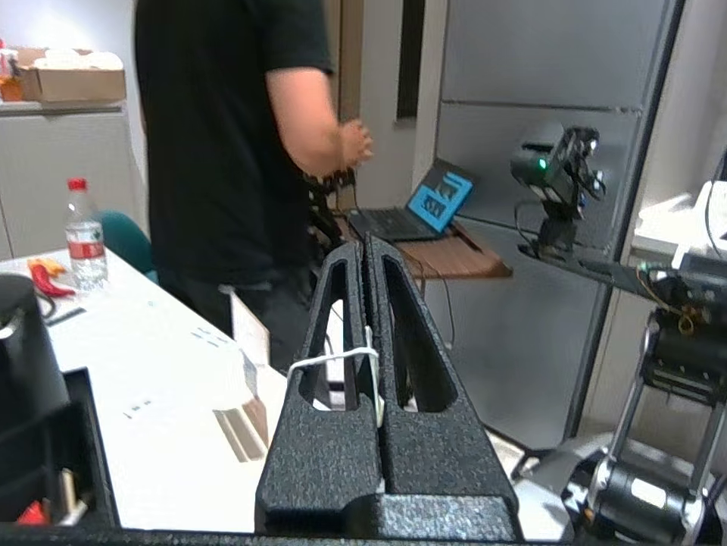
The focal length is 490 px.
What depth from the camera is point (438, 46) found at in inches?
62.10

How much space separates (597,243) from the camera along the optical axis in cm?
133.6

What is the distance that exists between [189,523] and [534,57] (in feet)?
4.557

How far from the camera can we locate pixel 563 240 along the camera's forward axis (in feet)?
3.852

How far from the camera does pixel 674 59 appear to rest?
1217mm

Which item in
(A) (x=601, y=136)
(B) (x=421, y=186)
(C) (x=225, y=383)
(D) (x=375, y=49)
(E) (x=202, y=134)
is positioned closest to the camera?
(C) (x=225, y=383)

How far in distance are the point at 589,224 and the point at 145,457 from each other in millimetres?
1213

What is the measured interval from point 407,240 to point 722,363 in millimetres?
707

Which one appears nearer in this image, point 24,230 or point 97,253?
point 97,253

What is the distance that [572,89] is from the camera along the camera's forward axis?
1.312 m

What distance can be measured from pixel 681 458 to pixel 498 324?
55.9cm

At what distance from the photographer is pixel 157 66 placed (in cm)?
81.4

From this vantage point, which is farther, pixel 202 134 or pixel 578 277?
pixel 578 277

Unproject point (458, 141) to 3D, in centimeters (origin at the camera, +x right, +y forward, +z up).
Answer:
(30.1, 159.2, 42.2)

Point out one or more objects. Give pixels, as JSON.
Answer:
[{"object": "white string", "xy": [329, 357]}]

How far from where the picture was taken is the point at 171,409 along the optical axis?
59.0 cm

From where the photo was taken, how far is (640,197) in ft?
4.253

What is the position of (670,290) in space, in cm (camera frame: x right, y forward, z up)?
(56.8, 94.9, -3.3)
